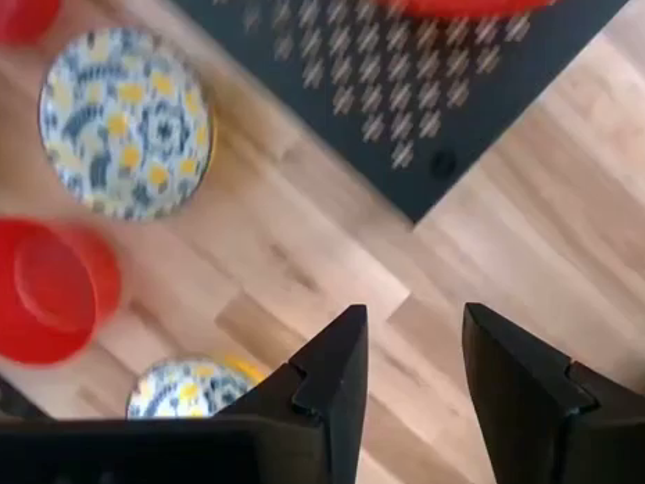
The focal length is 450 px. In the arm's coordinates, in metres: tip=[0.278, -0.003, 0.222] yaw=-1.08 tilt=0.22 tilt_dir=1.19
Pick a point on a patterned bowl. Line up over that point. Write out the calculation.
Patterned bowl: pixel (126, 131)
Where the gripper would land: (433, 209)
Error right in the picture ≈ -0.231 m
Error up in the picture ≈ 0.059 m
Picture right, in the arm's axes = (cos(yaw), sin(yaw)) = (cos(-1.08), sin(-1.08)) = (0.471, -0.882)
Picture up, in the arm's axes = (-sin(yaw), cos(yaw)) = (0.882, 0.471)
Move = error right * picture right + error up * picture up = -0.231 * (0.471, -0.882) + 0.059 * (0.882, 0.471) = (-0.057, 0.232) m
Goal = tip + move = (0.278, -0.003) + (-0.057, 0.232) = (0.221, 0.229) m
Length of the move = sqrt((-0.057)^2 + 0.232^2) = 0.239 m
Already lined up (within 0.02 m)? 0.239 >= 0.02, so no
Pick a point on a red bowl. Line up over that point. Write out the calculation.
Red bowl: pixel (33, 271)
Where the gripper would land: (433, 209)
Error right in the picture ≈ -0.336 m
Error up in the picture ≈ -0.056 m
Picture right, in the arm's axes = (cos(yaw), sin(yaw)) = (cos(-1.08), sin(-1.08)) = (0.471, -0.882)
Picture up, in the arm's axes = (-sin(yaw), cos(yaw)) = (0.882, 0.471)
Move = error right * picture right + error up * picture up = -0.336 * (0.471, -0.882) + (-0.056) * (0.882, 0.471) = (-0.208, 0.270) m
Goal = tip + move = (0.278, -0.003) + (-0.208, 0.270) = (0.070, 0.267) m
Length of the move = sqrt((-0.208)^2 + 0.270^2) = 0.341 m
Already lined up (within 0.02 m)? 0.341 >= 0.02, so no
